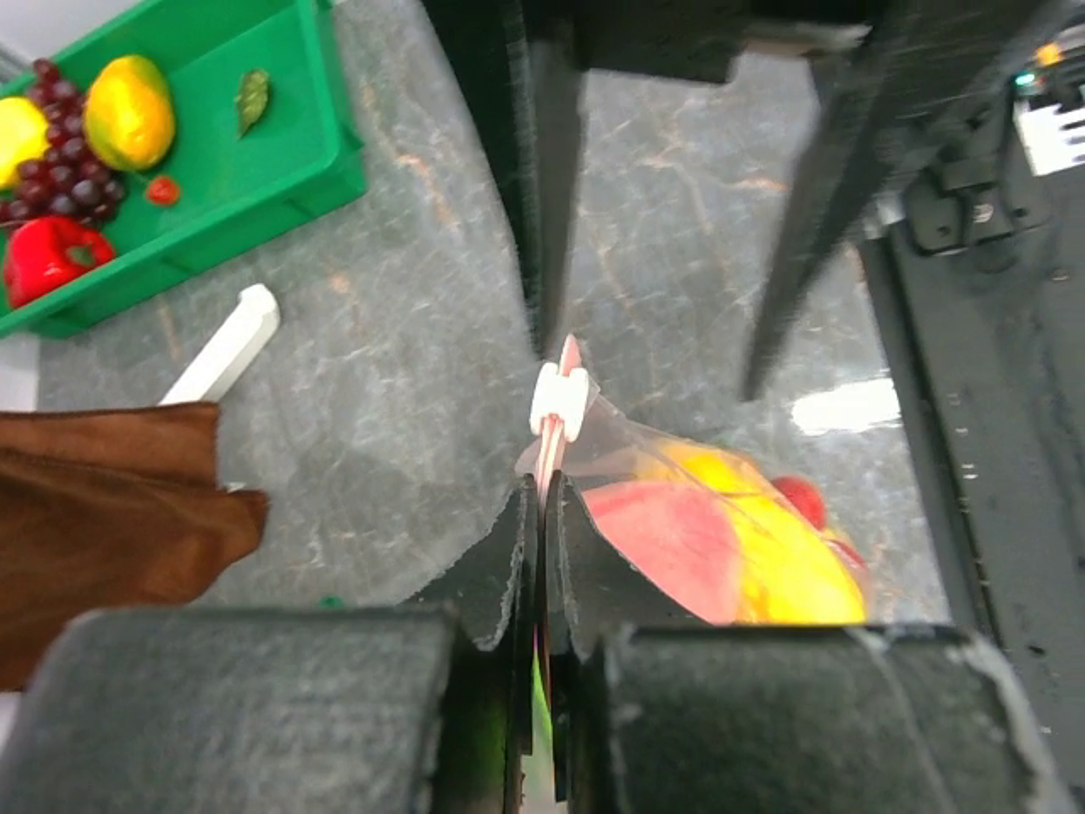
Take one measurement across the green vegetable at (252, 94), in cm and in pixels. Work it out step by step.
True size: about 4.9 cm
Edge pixels: (252, 72), (252, 126)
Apparent size = 126 - 72 = 54 px
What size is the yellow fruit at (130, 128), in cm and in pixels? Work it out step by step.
True size: about 9.6 cm
Edge pixels: (120, 59), (136, 169)
Apparent size = sqrt((136 - 120)^2 + (169 - 59)^2) = 111 px
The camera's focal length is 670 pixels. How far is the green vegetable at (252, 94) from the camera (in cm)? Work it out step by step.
Distance = focal length * true size / apparent size = 670 * 4.9 / 54 = 60.8 cm
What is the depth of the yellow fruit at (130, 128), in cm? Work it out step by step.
Distance = focal length * true size / apparent size = 670 * 9.6 / 111 = 57.9 cm
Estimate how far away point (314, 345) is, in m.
0.523
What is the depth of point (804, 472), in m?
0.394
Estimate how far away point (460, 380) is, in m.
0.477
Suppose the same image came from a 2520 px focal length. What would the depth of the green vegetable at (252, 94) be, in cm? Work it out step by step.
Distance = focal length * true size / apparent size = 2520 * 4.9 / 54 = 228.7 cm
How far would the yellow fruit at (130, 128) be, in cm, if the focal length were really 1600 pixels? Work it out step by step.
Distance = focal length * true size / apparent size = 1600 * 9.6 / 111 = 138.4 cm
